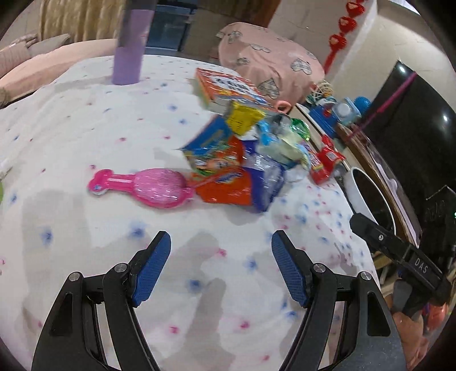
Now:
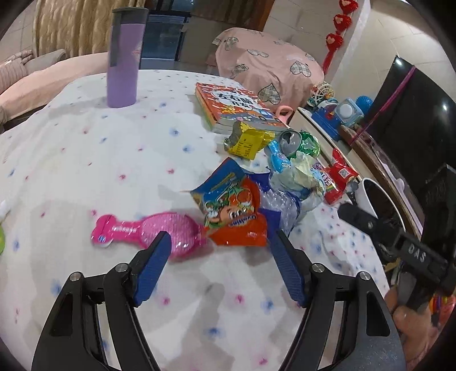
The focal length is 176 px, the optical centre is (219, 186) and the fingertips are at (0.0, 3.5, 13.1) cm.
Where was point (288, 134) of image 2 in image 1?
[279, 118]
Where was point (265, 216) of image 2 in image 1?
[250, 175]
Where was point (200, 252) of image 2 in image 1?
[188, 204]
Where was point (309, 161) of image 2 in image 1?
[296, 137]
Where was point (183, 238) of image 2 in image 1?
[173, 189]
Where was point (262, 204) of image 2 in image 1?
[247, 163]
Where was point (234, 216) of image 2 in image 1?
[221, 167]
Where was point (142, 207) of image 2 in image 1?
[137, 164]
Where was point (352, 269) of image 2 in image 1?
[339, 247]
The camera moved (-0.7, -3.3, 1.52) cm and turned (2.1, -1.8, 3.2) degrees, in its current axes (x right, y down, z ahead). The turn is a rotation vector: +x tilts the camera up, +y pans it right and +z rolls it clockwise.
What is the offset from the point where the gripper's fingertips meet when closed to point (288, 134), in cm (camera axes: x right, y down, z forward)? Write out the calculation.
Match in image 1: (279, 118)
Lens distortion: too large to triangulate
Depth by eye ~ 29.2 cm
Right of the camera ~ 12.6 cm
Down from the camera ~ -9.4 cm
Offset = (right, down, depth) - fingertips = (12.6, -9.4, 29.2) - (0.0, 3.5, 13.1) = (12.6, -12.9, 16.1) cm
Is that point where the fingertips would close? no
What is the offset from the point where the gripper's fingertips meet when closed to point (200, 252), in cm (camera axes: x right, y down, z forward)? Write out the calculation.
Match in image 1: (188, 204)
Lens distortion: too large to triangulate
Depth by eye ~ 15.0 cm
Right of the camera ~ -1.7 cm
Down from the camera ~ 5.9 cm
Offset = (right, down, depth) - fingertips = (-1.7, 5.9, 15.0) - (0.0, 3.5, 13.1) = (-1.7, 2.4, 1.9) cm
Is that point where the fingertips would close? no
